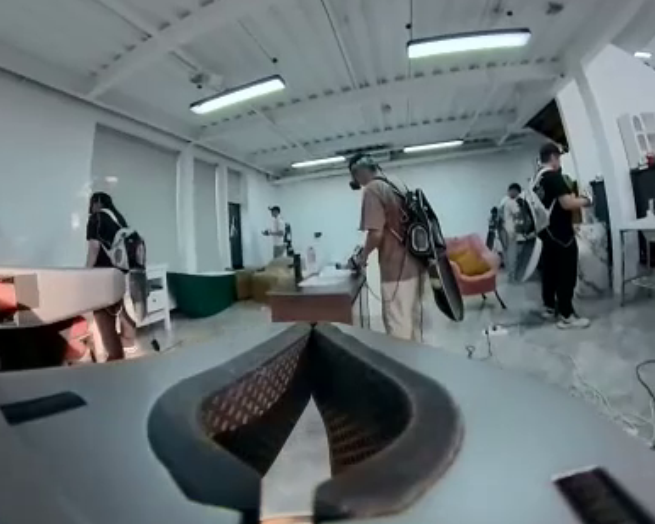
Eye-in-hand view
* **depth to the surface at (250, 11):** 123 centimetres
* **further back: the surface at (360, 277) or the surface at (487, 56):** the surface at (487, 56)
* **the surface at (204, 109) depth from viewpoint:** 239 centimetres
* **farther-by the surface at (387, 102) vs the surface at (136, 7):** 220 centimetres
